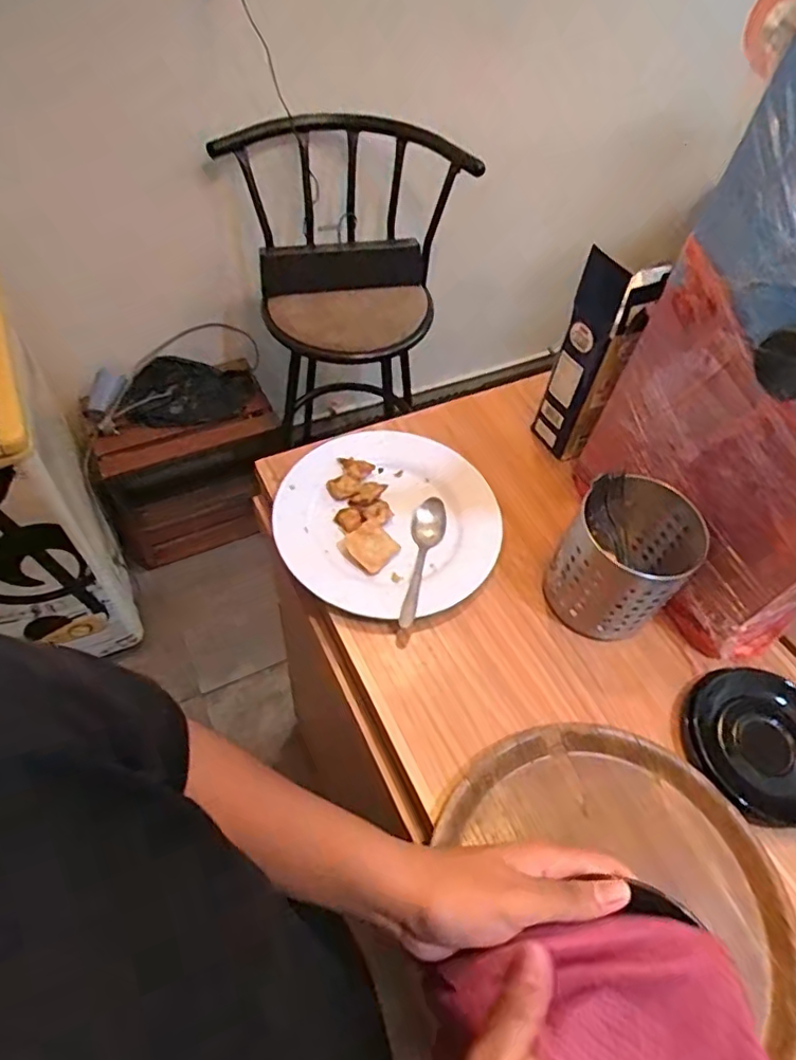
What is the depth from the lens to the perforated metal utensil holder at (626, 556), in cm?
61.0
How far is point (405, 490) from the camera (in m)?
0.674
